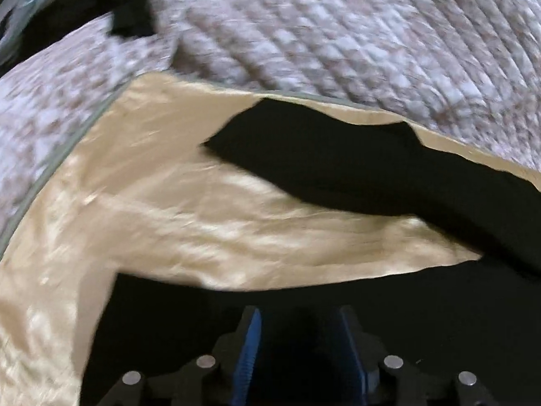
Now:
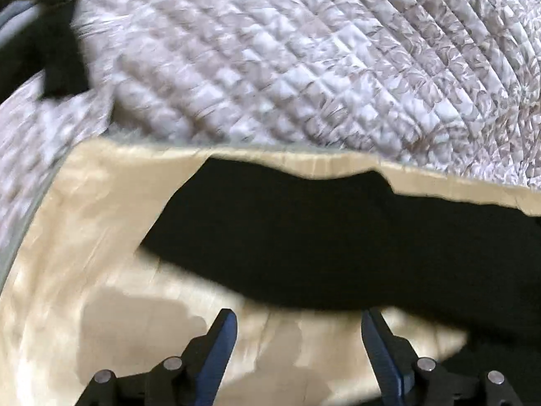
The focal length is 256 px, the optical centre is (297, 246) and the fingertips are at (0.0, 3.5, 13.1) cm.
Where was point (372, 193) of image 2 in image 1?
[402, 139]
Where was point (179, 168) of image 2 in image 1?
[235, 102]
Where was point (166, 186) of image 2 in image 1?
[223, 113]
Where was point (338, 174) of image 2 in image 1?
[374, 123]
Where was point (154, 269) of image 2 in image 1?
[214, 165]
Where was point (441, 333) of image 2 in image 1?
[458, 247]
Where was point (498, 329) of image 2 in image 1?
[512, 255]
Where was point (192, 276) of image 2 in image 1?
[249, 173]
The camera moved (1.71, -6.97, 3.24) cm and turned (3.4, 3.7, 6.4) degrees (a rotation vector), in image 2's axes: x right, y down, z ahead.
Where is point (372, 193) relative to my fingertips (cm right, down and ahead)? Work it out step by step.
Same point in image 1: (402, 139)
Lens distortion: too large to triangulate
Depth by eye ≈ 24.6 cm
Right of the camera ≈ 7.6 cm
Down from the camera ≈ -5.3 cm
From the fingertips = (right, down, depth) - fingertips = (7.6, -5.3, 24.6) - (0.0, 3.5, 13.1) = (7.6, -8.8, 11.5) cm
Between the fingers? no
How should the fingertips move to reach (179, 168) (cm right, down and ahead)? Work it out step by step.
Same point in image 1: (235, 102)
Lens distortion: too large to triangulate
Depth by eye ≈ 25.7 cm
Right of the camera ≈ -13.3 cm
Down from the camera ≈ -8.8 cm
From the fingertips = (right, down, depth) - fingertips = (-13.3, -8.8, 25.7) - (0.0, 3.5, 13.1) = (-13.3, -12.3, 12.6) cm
Between the fingers? no
